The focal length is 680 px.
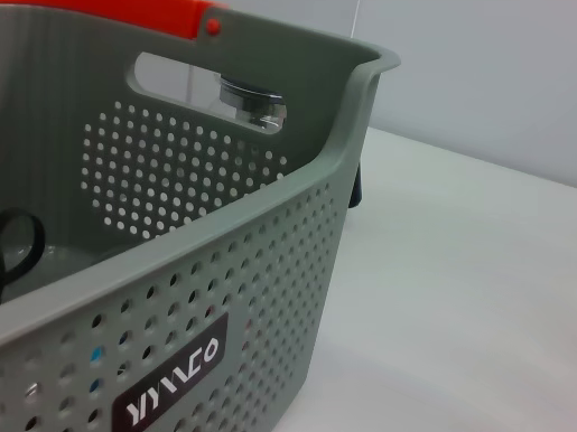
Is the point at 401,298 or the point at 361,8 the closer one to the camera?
the point at 401,298

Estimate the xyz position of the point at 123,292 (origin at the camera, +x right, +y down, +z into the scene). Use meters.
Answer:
(-0.044, 0.021, 0.184)

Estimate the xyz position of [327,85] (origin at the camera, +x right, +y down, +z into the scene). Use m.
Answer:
(0.021, -0.070, 0.363)

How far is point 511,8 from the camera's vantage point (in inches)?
33.05

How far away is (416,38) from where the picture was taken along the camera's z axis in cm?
90.2

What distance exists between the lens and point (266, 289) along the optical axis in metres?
0.271

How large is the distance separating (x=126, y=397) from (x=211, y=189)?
0.761 feet

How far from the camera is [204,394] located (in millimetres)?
247

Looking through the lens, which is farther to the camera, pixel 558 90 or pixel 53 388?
pixel 558 90

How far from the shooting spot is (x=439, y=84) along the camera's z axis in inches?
35.73

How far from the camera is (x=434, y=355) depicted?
17.68 inches

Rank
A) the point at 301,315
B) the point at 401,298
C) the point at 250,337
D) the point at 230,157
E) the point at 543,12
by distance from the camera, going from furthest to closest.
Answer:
the point at 543,12, the point at 401,298, the point at 230,157, the point at 301,315, the point at 250,337

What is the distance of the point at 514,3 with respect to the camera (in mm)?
836

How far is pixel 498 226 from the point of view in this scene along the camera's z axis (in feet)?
2.231

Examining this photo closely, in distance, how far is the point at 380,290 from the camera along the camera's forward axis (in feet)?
1.702

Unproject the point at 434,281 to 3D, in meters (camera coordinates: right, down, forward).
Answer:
(0.117, 0.053, 0.547)

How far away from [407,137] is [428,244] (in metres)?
0.368

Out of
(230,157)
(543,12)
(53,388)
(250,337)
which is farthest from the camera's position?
(543,12)

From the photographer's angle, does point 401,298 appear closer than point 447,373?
No

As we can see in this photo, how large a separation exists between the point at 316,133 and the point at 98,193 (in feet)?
0.553

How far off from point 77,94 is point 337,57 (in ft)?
0.602

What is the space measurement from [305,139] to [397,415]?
0.164 metres

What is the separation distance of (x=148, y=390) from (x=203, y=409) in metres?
0.044
